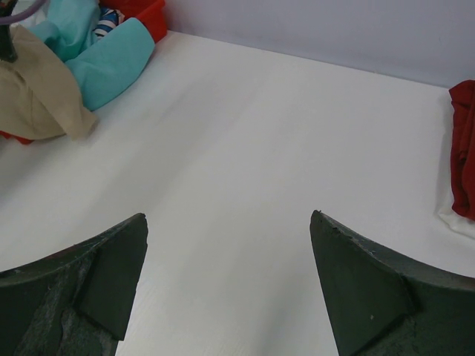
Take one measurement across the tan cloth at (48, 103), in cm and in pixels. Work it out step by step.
Real size: about 15.4 cm
Opposite edges: (48, 47), (48, 137)
Size in pixels = 137 - 47 = 90 px
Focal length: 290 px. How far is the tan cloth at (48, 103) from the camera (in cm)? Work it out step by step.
Depth = focal length * real size / size in pixels = 290 * 15.4 / 90 = 49.6 cm
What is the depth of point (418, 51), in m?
0.465
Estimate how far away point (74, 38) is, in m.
0.616
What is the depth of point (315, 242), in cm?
14.2
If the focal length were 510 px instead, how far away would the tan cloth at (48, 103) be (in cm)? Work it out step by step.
Depth = focal length * real size / size in pixels = 510 * 15.4 / 90 = 87.3 cm
